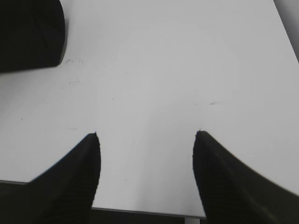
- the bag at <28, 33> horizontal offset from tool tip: Left: 19.5 cm.
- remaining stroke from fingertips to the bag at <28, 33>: 30.6 cm.
